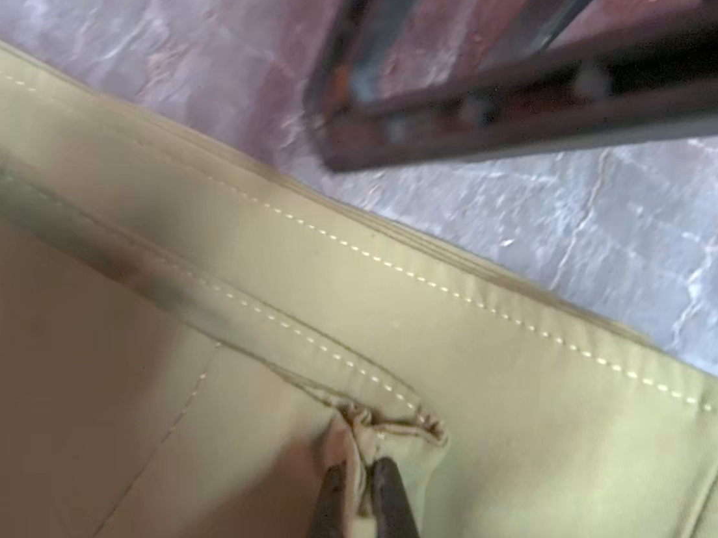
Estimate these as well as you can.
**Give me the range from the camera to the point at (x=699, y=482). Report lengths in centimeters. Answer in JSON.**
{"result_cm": 10.1}

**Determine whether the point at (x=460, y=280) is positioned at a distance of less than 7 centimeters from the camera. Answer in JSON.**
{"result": false}

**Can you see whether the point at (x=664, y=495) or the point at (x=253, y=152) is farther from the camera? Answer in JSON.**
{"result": "point at (x=253, y=152)"}

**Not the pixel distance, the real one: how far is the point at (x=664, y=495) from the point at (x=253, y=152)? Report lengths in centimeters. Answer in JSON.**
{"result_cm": 12.8}

